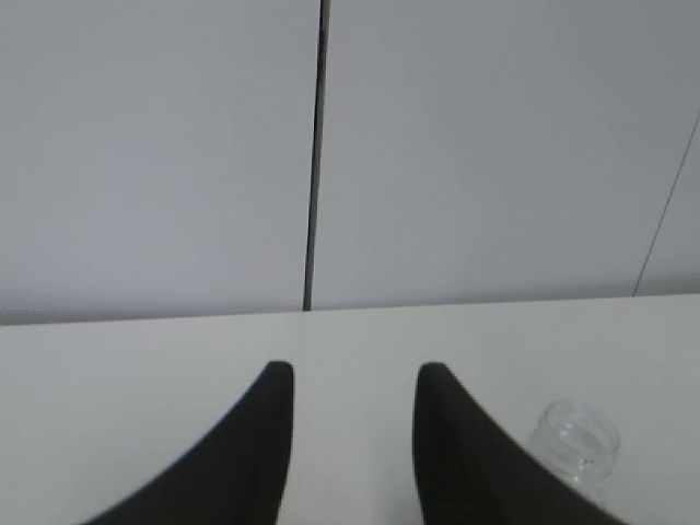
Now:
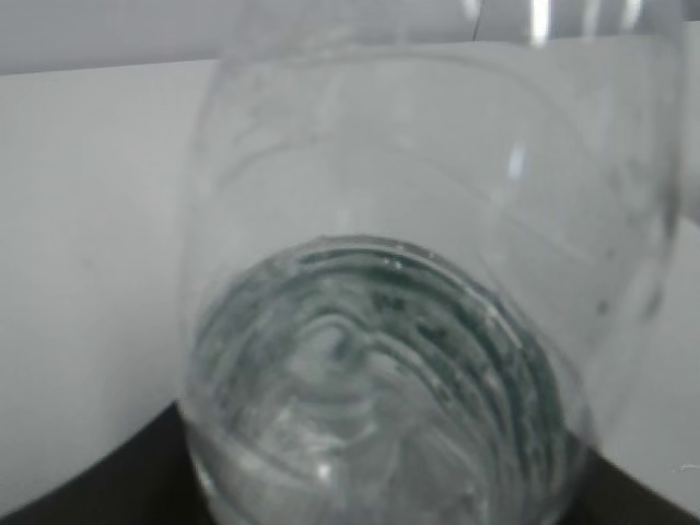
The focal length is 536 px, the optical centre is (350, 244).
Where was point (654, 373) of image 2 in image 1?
out of view
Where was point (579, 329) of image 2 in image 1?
out of view
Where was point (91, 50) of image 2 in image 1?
[363, 296]
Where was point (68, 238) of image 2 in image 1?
[357, 438]
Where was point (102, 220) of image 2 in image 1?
[373, 428]
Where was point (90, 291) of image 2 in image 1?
[370, 475]
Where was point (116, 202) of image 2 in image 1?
[380, 417]
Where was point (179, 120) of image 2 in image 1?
[413, 356]
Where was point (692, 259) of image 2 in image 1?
out of view
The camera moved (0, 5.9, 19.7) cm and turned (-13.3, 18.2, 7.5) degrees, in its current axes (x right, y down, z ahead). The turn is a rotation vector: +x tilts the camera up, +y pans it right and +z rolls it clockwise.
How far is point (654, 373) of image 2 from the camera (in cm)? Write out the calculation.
Match in image 1: out of view, so can't triangulate
Depth by eye ≈ 20.5 cm
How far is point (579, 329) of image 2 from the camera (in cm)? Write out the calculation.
Match in image 1: out of view, so can't triangulate
Depth by eye ≈ 22.1 cm
